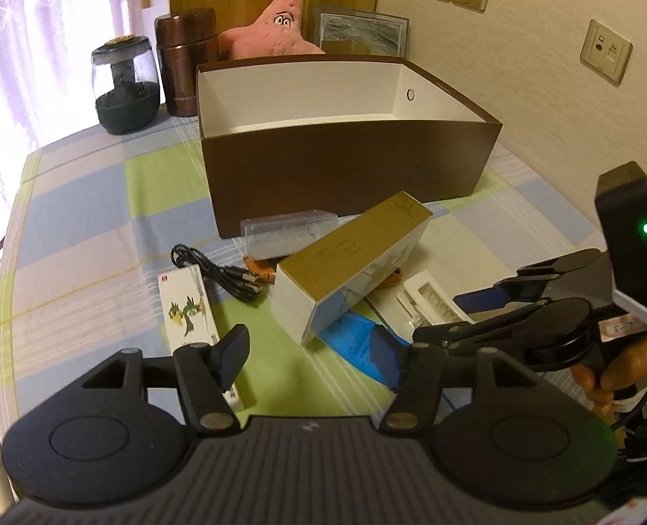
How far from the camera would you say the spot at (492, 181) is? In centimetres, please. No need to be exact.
44 cm
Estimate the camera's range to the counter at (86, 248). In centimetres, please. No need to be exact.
28 cm
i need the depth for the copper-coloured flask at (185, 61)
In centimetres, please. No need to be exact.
41 cm
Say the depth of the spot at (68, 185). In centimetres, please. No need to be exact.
34 cm
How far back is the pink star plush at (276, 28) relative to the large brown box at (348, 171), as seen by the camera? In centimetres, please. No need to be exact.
16 cm
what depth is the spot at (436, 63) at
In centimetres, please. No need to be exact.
57 cm
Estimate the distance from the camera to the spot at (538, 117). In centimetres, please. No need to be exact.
44 cm
